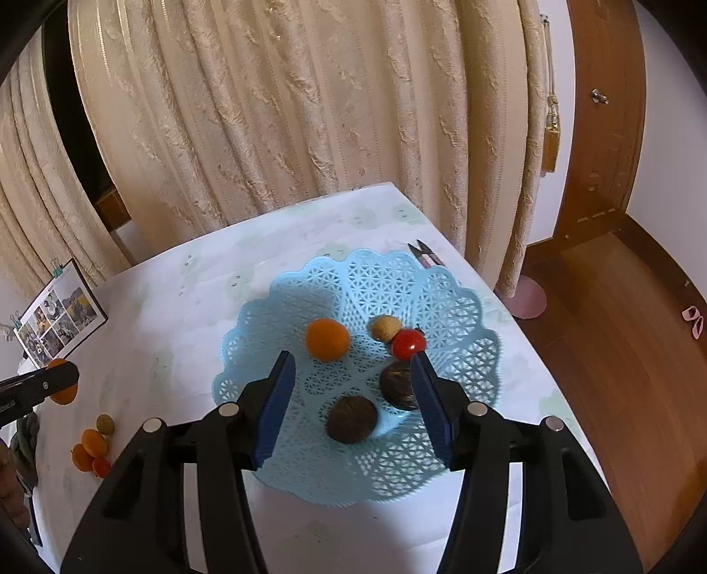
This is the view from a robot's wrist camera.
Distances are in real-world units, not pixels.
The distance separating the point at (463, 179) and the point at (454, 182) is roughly 2.9 centimetres.
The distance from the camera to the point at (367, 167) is 70.6 centimetres.
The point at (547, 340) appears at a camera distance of 92.7 centimetres.
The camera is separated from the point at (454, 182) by 67.8 centimetres.
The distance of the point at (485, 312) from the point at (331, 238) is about 23.0 centimetres.
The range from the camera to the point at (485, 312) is 24.8 centimetres.
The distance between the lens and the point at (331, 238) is 37.9 centimetres.
